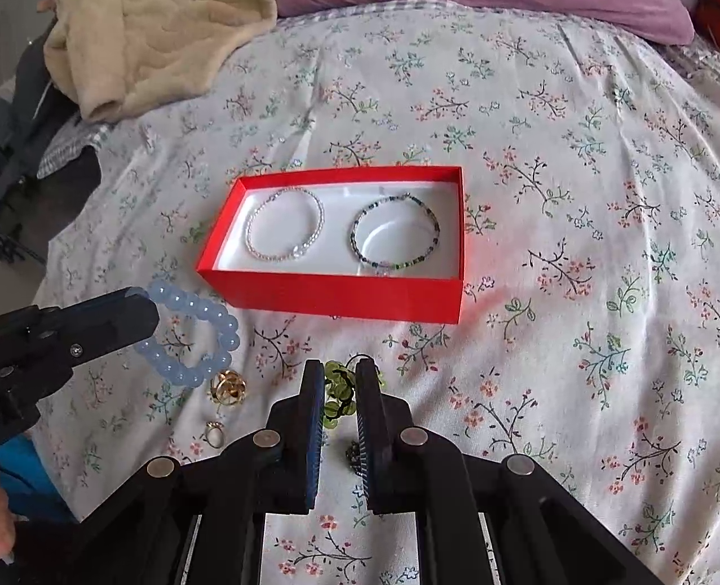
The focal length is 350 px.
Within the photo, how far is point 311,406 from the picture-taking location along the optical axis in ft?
0.305

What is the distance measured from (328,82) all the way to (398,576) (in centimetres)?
47.2

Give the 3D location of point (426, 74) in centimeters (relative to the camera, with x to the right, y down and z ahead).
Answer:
(7.9, -24.6, 33.1)

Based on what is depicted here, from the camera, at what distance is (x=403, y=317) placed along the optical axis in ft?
0.765

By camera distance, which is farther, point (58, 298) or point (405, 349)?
point (58, 298)

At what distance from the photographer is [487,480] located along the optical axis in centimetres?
6.8

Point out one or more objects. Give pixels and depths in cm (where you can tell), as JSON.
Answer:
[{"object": "bed", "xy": [606, 218], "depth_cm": 22.9}, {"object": "green bead bracelet", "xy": [338, 401]}, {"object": "white bracelet", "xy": [287, 226]}, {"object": "dark bead bracelet", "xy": [396, 232]}, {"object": "blue bead bracelet", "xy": [194, 333]}]

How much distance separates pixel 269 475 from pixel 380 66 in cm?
41.4

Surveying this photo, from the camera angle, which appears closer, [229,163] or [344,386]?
[344,386]

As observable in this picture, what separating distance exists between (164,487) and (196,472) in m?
0.011

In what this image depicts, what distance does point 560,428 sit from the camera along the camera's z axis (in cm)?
17.8

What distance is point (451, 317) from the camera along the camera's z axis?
0.728 feet

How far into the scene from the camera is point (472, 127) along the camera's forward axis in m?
0.299

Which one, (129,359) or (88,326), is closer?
(88,326)

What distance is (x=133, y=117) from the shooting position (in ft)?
1.756

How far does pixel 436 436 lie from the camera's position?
0.260ft

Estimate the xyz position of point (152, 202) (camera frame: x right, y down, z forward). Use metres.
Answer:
(-0.267, -0.115, 0.379)

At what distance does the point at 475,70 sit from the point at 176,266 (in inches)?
15.21
